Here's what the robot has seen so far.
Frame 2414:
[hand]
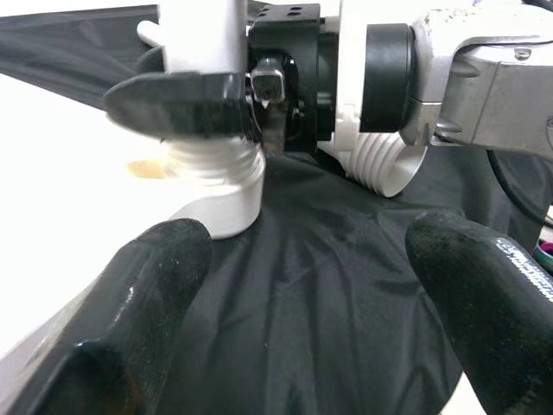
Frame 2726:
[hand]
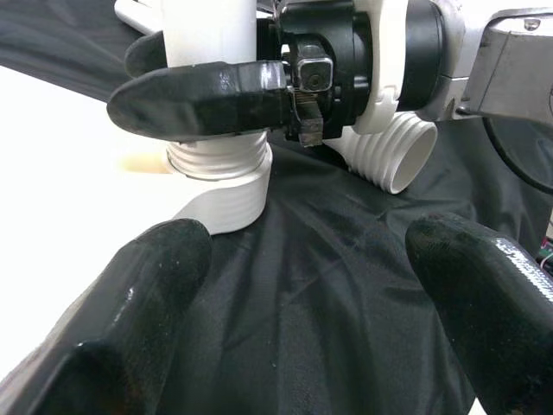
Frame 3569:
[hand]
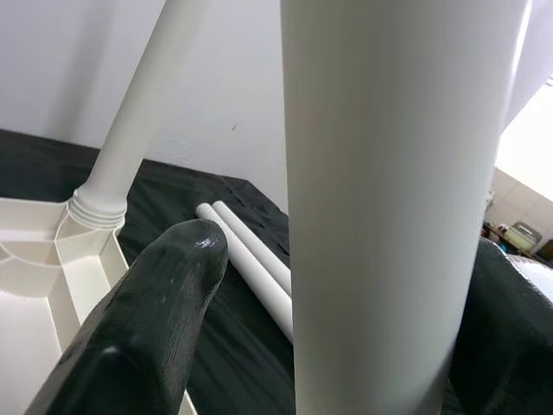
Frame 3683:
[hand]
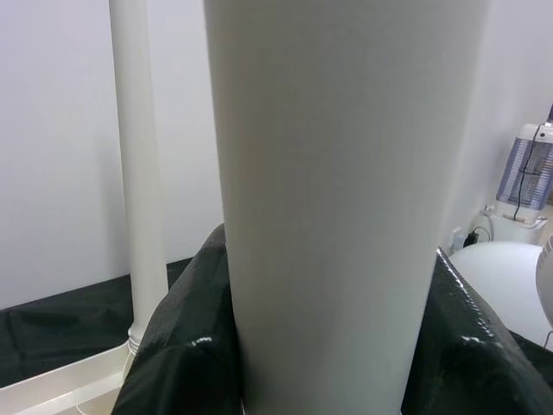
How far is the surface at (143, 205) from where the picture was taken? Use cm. 30.2 cm.
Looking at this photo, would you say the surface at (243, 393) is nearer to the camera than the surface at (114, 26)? Yes.
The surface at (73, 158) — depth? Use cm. 42.3 cm.
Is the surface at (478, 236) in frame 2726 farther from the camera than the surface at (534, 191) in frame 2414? No.
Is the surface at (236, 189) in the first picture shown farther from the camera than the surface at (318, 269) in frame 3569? Yes.
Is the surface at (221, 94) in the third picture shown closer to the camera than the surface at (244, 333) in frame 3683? No.
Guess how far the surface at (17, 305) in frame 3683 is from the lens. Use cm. 43.4 cm.
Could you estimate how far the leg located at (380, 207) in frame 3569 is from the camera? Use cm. 5.4 cm.
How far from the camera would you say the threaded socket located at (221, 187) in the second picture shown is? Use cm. 13.9 cm.
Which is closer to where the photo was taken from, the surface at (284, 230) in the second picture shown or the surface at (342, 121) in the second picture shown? The surface at (342, 121) in the second picture shown.
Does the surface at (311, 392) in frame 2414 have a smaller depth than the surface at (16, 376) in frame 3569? Yes.
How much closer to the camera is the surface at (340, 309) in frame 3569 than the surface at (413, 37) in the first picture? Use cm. 6.5 cm.
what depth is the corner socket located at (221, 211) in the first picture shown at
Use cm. 16.1 cm.
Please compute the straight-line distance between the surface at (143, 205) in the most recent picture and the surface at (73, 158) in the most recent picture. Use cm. 18.9 cm.
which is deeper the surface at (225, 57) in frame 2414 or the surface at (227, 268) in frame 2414 The surface at (227, 268) in frame 2414.
